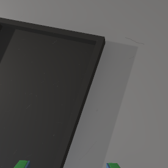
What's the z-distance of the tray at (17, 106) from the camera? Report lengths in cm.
19.3 centimeters
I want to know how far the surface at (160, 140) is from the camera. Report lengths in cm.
16.6 centimeters
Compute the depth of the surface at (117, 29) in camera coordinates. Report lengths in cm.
20.5 centimeters
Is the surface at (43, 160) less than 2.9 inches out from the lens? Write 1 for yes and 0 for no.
0
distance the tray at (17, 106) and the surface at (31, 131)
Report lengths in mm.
31 millimeters
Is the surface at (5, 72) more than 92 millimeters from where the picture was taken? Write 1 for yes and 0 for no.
1
